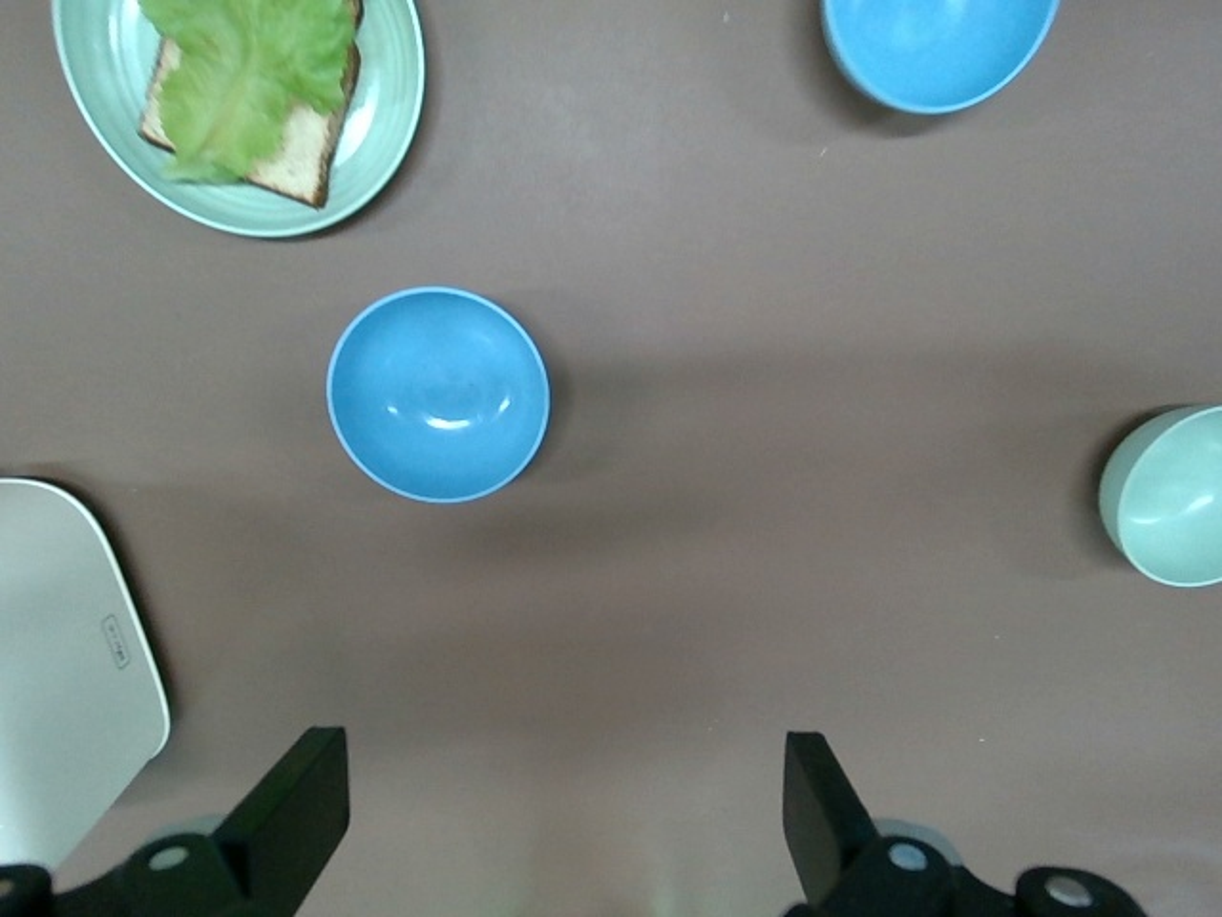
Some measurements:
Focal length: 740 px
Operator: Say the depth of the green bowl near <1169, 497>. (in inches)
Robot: around 22.1 inches
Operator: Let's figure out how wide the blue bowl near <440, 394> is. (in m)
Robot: around 0.134 meters
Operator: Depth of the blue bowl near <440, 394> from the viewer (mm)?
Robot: around 483 millimeters
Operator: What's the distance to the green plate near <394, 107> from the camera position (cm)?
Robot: around 44.1 centimeters
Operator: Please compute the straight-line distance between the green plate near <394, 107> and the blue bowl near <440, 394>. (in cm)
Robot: around 17.4 centimeters
